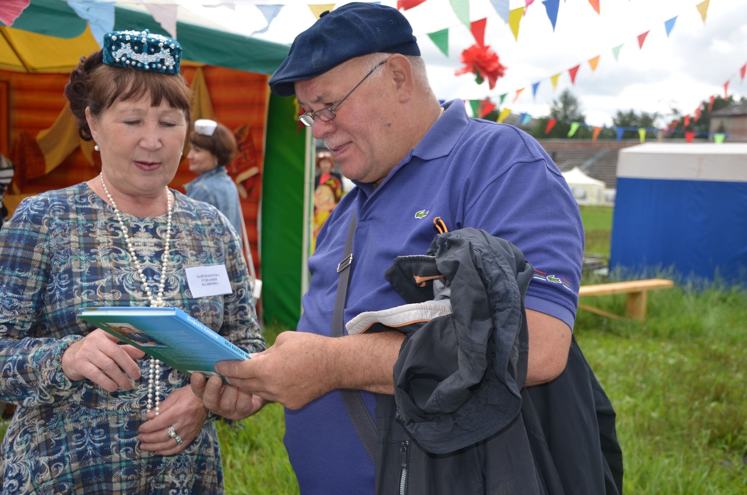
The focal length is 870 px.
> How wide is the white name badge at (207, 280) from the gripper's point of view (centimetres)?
7.0 centimetres wide.
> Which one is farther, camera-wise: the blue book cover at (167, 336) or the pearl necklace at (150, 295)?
That would be the pearl necklace.
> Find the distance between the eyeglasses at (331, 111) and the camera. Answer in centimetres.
Around 127.3 centimetres.
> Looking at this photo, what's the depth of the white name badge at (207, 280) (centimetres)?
140.5 centimetres.
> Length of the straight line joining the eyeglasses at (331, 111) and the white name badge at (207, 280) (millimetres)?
About 353 millimetres, straight-line.
